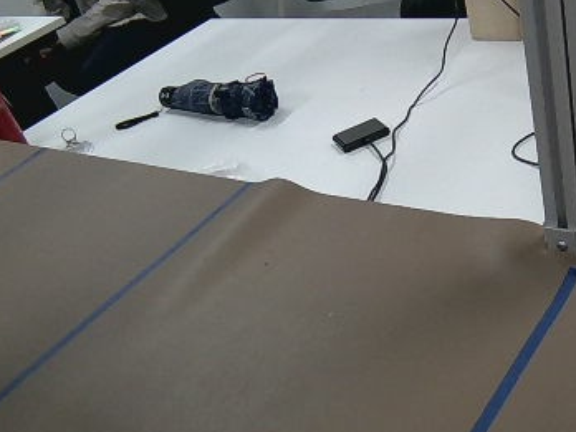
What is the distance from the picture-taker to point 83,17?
92.21 inches

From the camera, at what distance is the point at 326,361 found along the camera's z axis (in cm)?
58.4

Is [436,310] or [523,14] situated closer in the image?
[523,14]

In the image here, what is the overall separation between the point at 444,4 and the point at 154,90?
58.3 cm

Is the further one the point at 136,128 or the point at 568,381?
the point at 136,128

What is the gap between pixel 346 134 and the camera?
1.11 m

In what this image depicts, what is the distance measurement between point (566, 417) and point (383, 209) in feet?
1.03

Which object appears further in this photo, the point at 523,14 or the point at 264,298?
the point at 264,298

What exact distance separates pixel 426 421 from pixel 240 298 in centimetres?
23.7

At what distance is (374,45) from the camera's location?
139.8cm

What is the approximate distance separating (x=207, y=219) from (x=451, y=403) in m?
0.39

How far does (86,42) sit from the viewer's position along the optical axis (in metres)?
2.36

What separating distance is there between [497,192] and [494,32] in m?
0.46

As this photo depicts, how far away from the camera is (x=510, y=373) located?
0.51 m

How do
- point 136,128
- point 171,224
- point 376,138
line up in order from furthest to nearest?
point 136,128 > point 376,138 > point 171,224

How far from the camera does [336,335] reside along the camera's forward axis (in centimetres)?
60.6

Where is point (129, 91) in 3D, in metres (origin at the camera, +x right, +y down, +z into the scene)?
(-0.305, -0.241, 1.560)

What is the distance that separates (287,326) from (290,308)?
0.02 m

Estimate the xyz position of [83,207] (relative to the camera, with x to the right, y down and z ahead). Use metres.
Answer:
(-0.238, -0.009, 0.937)

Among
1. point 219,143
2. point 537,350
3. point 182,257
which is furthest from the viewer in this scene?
point 219,143

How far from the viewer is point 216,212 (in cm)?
83.1

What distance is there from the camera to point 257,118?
125.6 cm

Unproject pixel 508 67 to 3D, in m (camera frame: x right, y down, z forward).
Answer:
(0.342, -0.232, 1.167)
